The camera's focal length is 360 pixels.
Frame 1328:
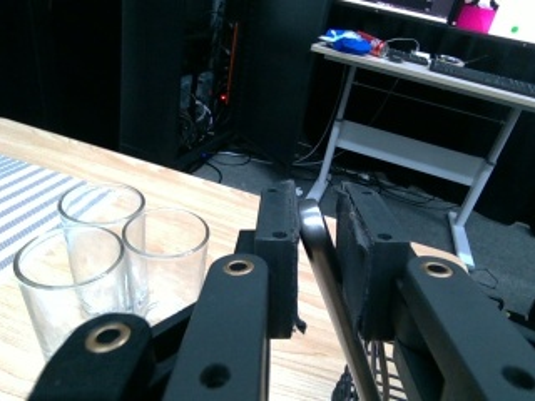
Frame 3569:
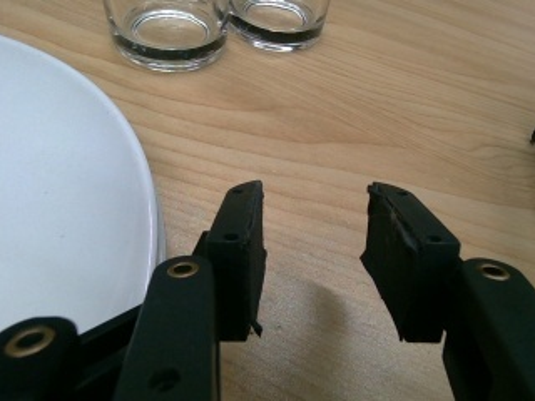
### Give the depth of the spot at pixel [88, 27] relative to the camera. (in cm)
19cm

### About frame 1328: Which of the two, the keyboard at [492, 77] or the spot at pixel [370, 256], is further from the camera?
the keyboard at [492, 77]

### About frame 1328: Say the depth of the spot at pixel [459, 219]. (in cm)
173cm

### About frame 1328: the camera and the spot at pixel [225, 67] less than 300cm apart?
yes

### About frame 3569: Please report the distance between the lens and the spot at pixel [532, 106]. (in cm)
21cm

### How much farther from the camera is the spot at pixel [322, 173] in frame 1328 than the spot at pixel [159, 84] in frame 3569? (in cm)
171cm

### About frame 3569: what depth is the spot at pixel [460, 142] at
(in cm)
18cm

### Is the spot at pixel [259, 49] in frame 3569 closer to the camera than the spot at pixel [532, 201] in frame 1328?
yes

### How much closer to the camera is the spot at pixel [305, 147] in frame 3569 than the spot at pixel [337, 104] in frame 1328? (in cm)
175cm

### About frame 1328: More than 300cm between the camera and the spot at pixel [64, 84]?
no

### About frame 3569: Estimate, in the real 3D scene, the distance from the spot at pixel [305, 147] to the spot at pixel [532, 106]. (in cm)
15cm

